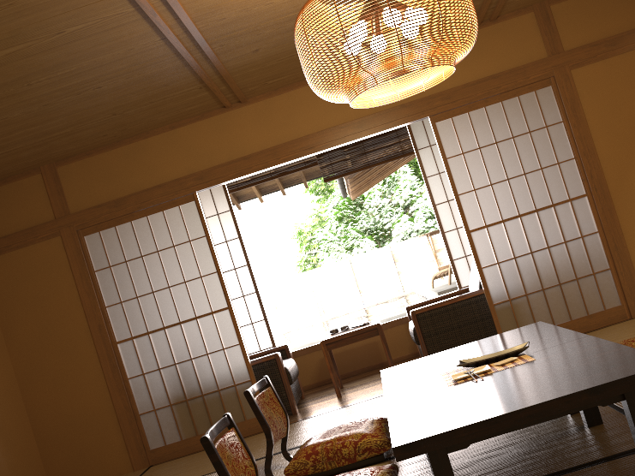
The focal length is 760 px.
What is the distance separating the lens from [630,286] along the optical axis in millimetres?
5698

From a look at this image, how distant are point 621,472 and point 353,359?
4.91m

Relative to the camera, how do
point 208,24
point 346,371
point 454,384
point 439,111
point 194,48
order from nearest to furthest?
point 454,384, point 208,24, point 194,48, point 439,111, point 346,371

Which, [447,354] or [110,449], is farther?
[110,449]

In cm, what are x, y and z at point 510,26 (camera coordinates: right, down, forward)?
(147, -161, 585)

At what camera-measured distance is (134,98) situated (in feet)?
16.7

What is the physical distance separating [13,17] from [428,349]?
13.0 feet

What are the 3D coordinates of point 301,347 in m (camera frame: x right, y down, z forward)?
(-0.18, 1.18, 8.19)

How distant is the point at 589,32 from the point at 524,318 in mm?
3807

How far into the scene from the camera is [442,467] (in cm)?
262

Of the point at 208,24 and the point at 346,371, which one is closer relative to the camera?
the point at 208,24

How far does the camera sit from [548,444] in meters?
3.23

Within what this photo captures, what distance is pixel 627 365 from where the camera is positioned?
2653mm

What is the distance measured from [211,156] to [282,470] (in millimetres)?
2635

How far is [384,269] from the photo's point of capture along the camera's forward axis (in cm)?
1358

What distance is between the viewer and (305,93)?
19.4ft

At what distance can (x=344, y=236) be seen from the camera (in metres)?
17.8

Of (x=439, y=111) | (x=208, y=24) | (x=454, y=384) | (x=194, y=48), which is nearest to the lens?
(x=454, y=384)

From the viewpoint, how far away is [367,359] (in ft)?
24.5

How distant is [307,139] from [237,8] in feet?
6.10

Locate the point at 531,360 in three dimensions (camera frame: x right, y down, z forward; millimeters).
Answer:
(938, 538, 3294)

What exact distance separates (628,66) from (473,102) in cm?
119

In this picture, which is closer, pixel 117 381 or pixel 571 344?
pixel 571 344
